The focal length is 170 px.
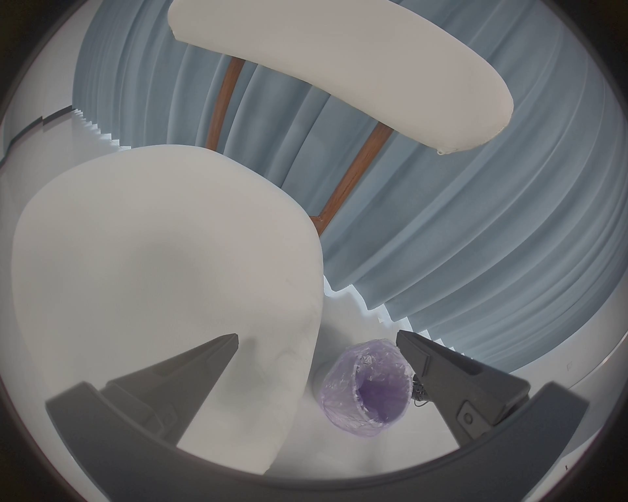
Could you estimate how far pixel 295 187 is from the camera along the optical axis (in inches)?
18.84

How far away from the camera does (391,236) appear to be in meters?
0.52

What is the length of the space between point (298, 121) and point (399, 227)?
16.69 inches

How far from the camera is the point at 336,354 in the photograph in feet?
1.95

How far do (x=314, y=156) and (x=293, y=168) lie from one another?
2.55 inches

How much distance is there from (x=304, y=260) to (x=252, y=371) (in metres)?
0.13

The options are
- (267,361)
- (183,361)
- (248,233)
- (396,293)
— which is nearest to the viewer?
(183,361)

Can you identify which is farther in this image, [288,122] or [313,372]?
[313,372]

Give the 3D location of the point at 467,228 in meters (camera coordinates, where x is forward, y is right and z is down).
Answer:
(0.428, 0.498, -0.073)

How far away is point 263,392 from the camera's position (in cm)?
9.6

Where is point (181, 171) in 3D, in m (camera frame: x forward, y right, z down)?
(0.179, -0.178, -0.108)

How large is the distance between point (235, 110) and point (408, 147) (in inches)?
19.77

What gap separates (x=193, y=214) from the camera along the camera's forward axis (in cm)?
15.6

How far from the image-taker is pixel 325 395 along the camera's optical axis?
0.30 metres

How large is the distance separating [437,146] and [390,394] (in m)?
0.57

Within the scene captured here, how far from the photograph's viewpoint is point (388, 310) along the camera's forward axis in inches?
31.39

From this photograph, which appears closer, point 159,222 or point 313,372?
point 159,222

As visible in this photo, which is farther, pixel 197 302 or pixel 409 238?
pixel 409 238

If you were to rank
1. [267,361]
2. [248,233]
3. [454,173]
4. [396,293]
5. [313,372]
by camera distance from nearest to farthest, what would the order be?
[267,361] < [248,233] < [454,173] < [313,372] < [396,293]

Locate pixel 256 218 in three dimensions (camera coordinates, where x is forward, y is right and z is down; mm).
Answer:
(202, -71, -40)

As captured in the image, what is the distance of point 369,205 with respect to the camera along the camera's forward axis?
0.55 m

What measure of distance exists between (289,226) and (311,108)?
1.087 ft

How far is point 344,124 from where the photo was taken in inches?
14.03
